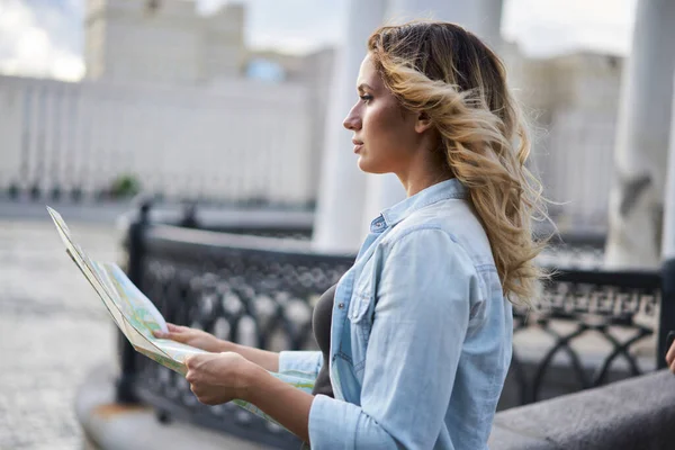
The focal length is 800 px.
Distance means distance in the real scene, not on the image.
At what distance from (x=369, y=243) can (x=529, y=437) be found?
75cm

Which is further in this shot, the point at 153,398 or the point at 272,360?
the point at 153,398

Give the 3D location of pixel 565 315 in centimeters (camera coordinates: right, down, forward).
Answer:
(101, 40, 356)

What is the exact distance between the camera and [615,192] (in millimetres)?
5391

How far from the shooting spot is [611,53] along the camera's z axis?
27.8 metres

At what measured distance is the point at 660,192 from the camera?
519cm

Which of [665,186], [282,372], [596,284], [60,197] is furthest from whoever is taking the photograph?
[60,197]

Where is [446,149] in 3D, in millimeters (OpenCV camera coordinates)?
(180, -126, 1322)

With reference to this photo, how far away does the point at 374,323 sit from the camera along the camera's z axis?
118 cm

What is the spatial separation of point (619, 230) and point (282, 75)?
33296mm

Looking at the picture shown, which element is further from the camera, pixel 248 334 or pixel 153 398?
pixel 248 334

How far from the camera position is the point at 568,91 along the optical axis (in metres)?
29.4

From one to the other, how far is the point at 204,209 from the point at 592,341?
2307cm

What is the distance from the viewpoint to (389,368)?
1127 millimetres

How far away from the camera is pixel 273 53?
40312mm

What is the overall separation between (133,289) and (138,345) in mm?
295

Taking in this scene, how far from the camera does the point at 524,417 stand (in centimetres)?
197

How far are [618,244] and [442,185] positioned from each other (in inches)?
172

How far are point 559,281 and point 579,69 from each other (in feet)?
90.0

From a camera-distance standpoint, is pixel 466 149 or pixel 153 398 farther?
pixel 153 398

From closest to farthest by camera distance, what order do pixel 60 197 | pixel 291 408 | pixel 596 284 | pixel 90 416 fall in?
pixel 291 408 → pixel 596 284 → pixel 90 416 → pixel 60 197

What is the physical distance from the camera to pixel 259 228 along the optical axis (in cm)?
741

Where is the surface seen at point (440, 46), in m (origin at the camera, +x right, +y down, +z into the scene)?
(0.17, -0.29, 1.30)
